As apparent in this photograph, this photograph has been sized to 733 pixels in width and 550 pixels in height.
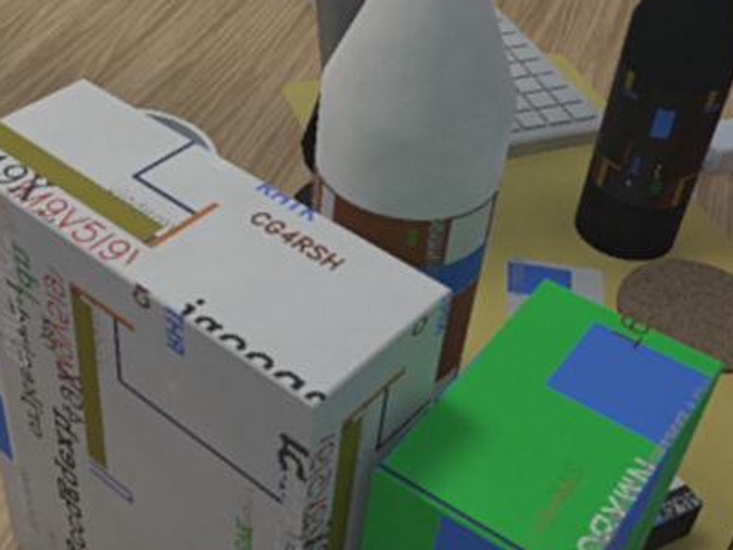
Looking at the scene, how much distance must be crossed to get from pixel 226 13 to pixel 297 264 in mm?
570

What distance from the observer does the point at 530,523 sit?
306mm

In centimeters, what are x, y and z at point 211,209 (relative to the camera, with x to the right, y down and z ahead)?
(-4.6, -1.9, 32.7)

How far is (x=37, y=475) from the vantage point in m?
0.418

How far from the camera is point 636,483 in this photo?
1.050ft

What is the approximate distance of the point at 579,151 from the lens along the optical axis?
74.1 centimetres

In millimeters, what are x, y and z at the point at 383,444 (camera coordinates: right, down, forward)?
(5, 50, 327)

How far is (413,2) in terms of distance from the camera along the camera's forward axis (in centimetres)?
38.9

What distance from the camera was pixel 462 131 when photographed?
0.405 metres

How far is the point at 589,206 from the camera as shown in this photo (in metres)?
0.657

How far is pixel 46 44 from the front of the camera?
78.4cm
